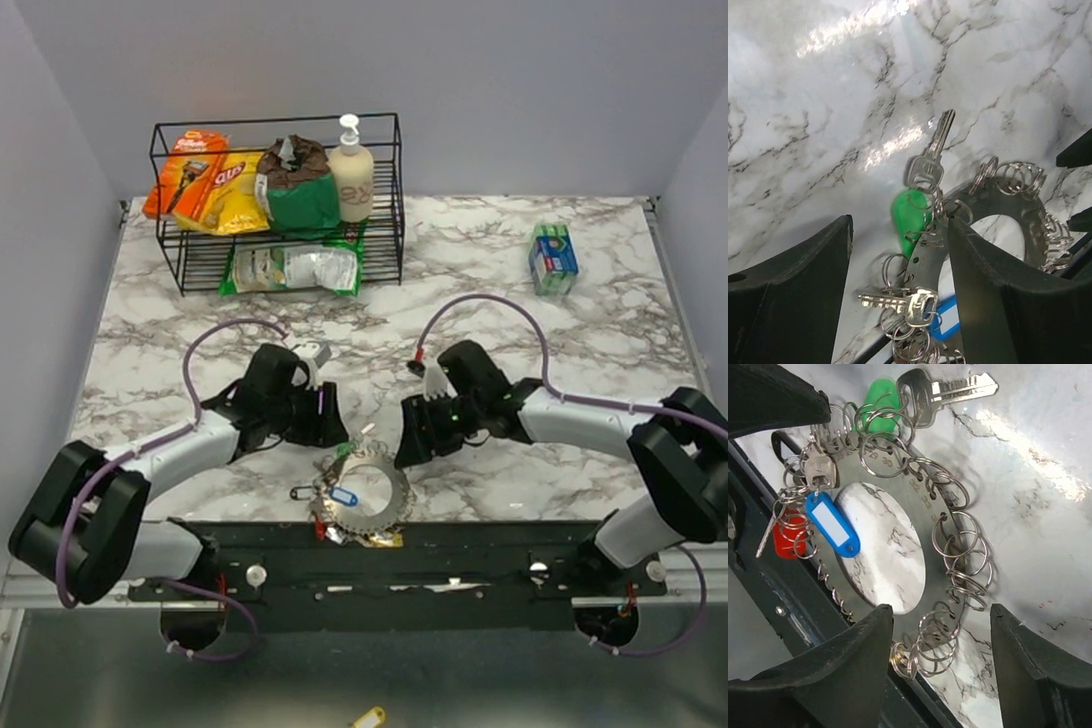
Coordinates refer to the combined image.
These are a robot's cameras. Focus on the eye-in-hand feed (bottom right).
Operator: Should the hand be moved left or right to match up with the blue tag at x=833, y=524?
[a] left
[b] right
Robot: [a] left
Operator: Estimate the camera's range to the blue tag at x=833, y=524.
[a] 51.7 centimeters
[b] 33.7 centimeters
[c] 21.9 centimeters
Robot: [c] 21.9 centimeters
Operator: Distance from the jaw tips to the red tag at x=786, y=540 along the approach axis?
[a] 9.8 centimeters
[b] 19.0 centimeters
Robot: [a] 9.8 centimeters
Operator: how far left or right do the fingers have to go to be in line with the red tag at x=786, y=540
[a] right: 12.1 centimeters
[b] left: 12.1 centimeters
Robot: [b] left: 12.1 centimeters
